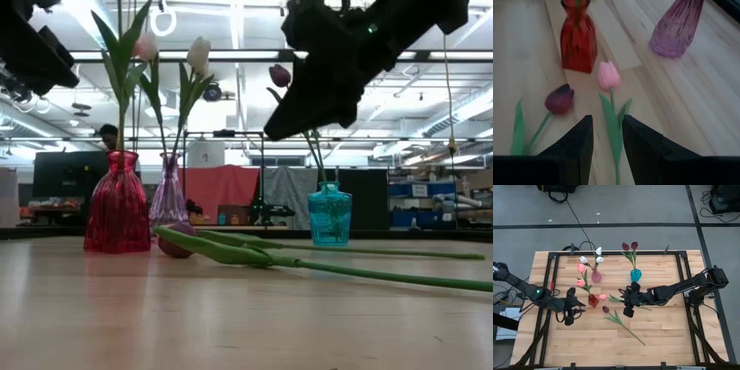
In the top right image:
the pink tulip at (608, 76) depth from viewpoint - 25.3 cm
